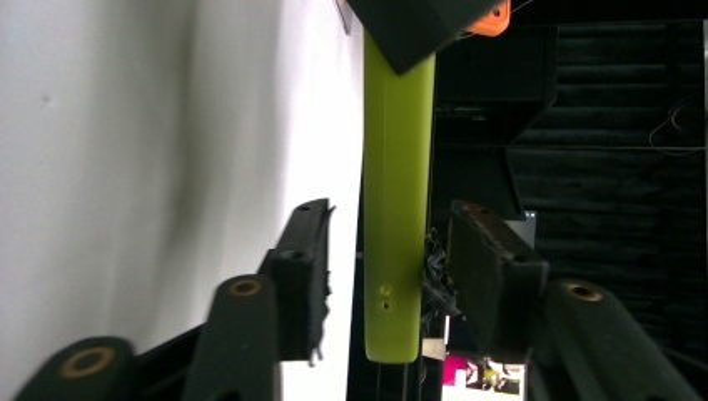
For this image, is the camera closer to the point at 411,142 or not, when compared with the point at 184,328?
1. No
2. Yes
2.

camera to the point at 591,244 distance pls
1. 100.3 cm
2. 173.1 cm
2.

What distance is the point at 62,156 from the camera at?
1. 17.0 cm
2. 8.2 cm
2.

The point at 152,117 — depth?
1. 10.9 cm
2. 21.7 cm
1.

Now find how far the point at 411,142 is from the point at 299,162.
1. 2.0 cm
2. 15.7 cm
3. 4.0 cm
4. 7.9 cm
2.

